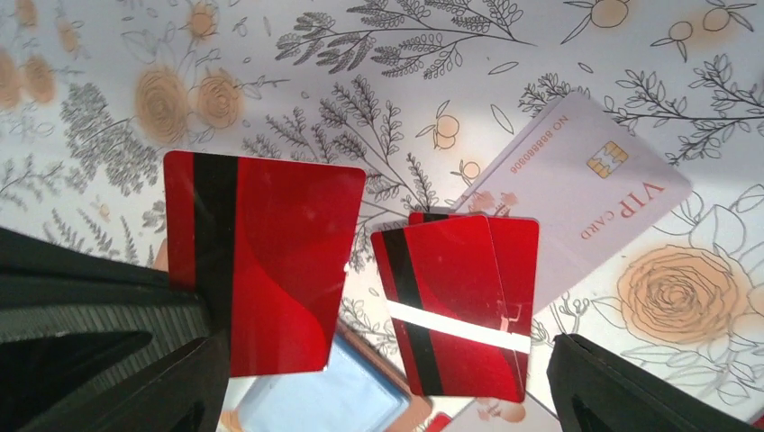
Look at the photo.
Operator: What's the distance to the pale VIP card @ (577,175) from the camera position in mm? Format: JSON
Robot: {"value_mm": 143}
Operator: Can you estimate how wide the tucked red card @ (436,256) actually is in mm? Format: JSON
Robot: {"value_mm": 54}
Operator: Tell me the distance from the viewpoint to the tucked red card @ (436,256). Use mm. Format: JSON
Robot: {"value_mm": 170}
